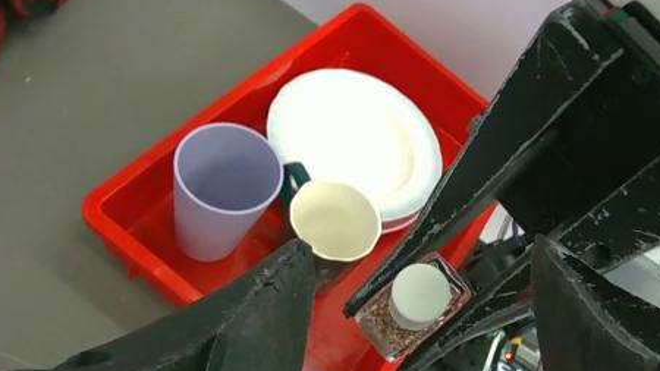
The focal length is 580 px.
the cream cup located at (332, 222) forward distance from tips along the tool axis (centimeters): 21.8
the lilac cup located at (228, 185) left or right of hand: left
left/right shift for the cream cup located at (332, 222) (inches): left: 3.1
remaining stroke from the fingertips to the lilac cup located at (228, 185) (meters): 0.253
